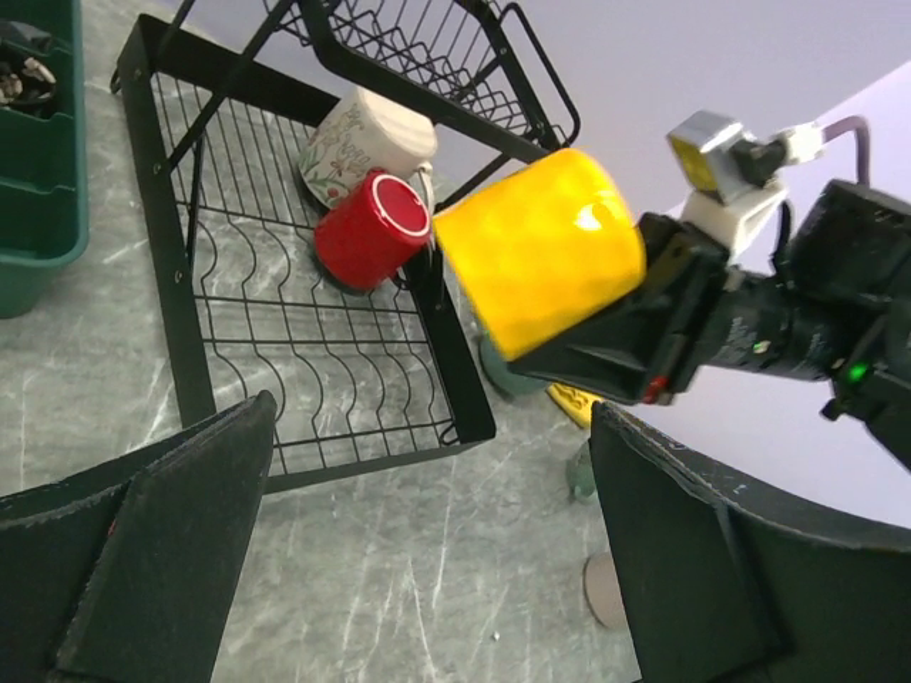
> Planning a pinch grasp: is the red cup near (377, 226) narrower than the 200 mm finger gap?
yes
